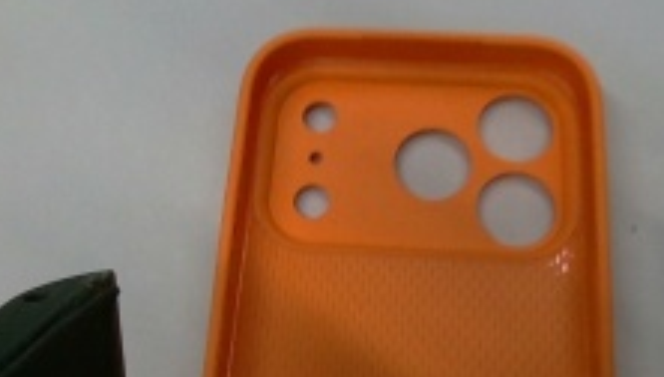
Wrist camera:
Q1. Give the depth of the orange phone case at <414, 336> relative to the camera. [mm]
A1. 126 millimeters

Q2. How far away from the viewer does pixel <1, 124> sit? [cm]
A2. 15.6 centimeters

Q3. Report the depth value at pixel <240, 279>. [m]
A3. 0.135 meters

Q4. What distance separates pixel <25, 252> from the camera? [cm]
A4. 14.3 centimeters

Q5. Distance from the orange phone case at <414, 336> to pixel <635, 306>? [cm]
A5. 4.5 centimeters

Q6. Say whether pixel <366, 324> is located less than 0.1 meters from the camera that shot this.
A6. nope

